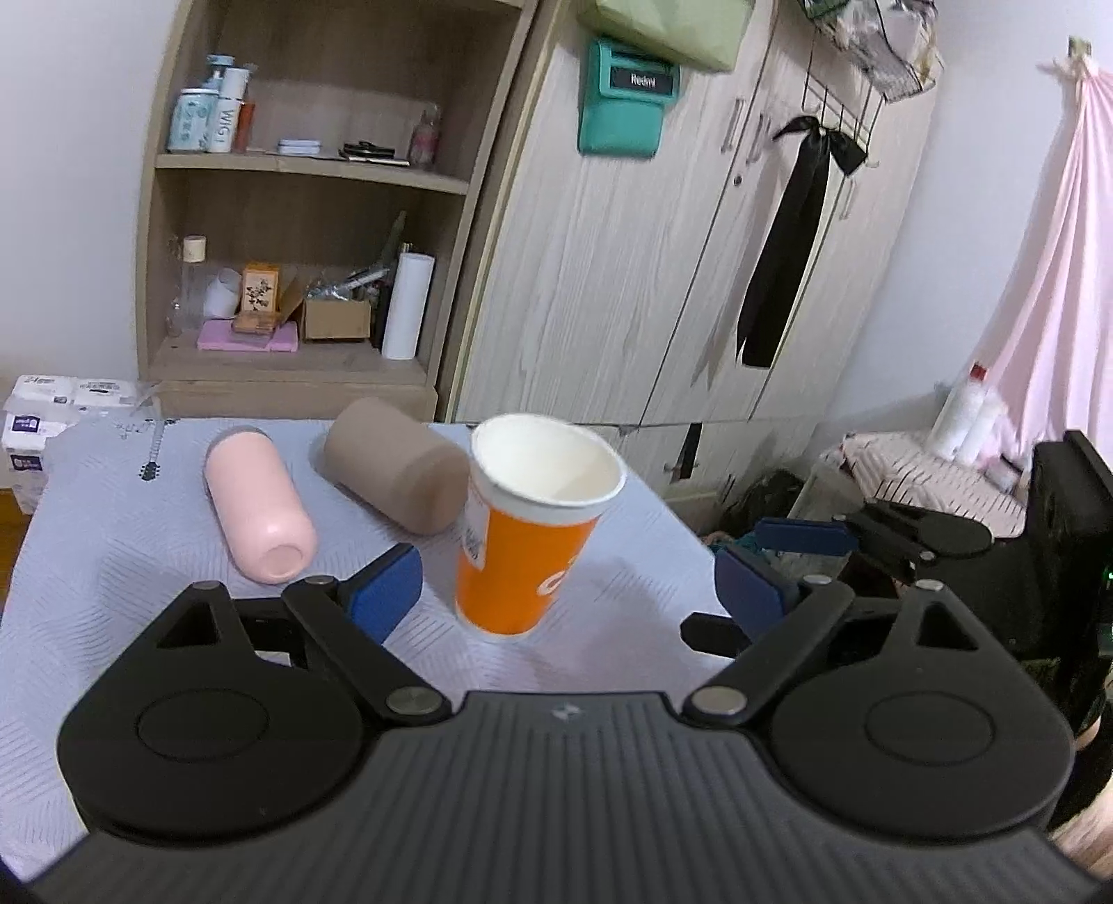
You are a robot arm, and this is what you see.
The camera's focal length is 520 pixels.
open gripper how much for the orange paper cup at [547, 478]? Roughly is fine. ~69 millimeters
Quick question, how long is the orange paper cup at [547, 478]? Roughly is fine. ~135 millimeters
How far back from the lens is the pink cup at [264, 522]? Roughly is fine. ~278 millimeters
